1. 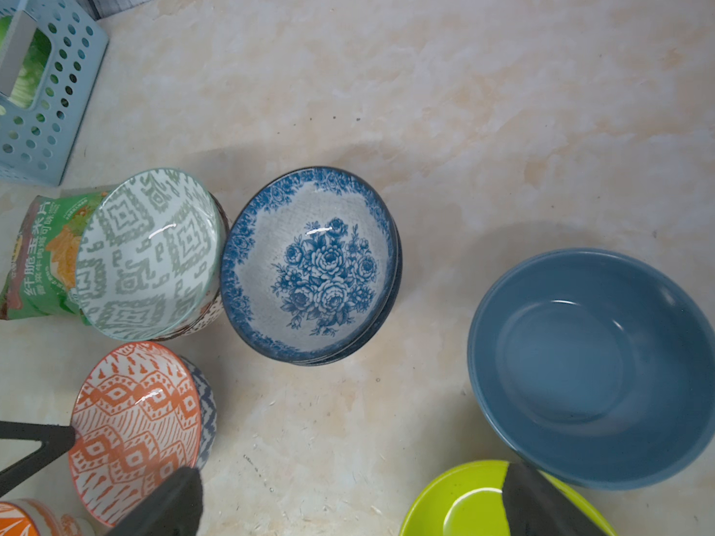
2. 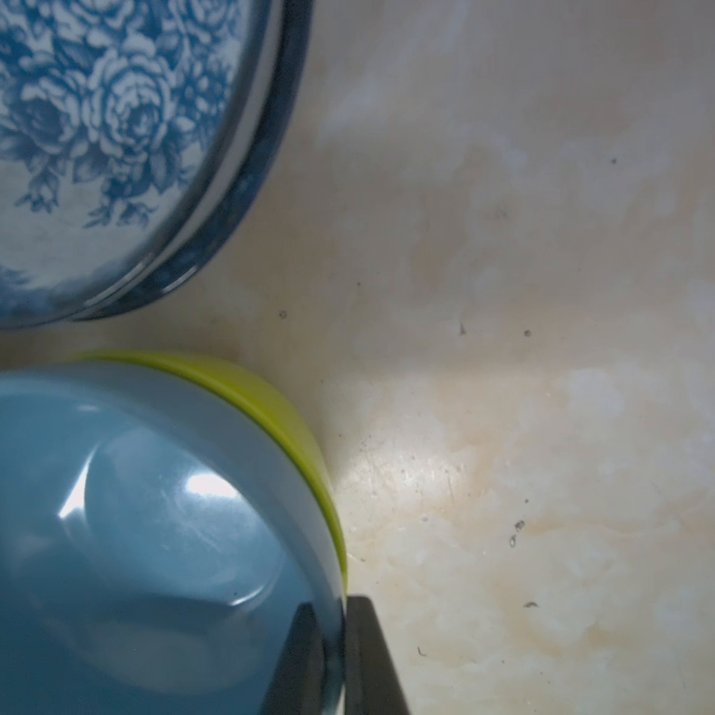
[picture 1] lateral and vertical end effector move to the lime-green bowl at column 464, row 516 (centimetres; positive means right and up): (7.0, -12.1)
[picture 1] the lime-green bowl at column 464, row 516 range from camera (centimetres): 19.9
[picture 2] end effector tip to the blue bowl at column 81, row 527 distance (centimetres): 8.4
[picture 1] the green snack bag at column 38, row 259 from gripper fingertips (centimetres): 35.8
